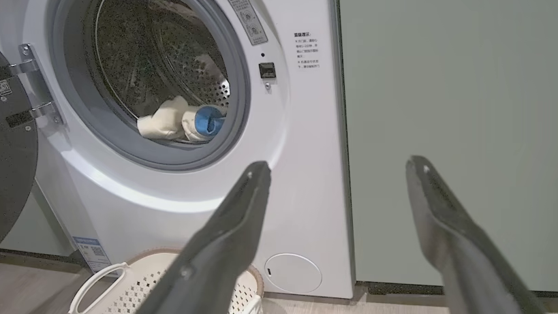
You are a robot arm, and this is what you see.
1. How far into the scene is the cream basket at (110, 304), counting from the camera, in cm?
Maybe 67.4 cm.
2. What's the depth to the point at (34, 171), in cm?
The depth is 63.1 cm.
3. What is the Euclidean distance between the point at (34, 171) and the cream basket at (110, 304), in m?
Around 0.266 m.
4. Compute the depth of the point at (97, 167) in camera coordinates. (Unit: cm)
Estimated at 68.7 cm.
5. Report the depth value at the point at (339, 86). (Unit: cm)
Roughly 45.2 cm.
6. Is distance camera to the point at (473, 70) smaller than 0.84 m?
yes
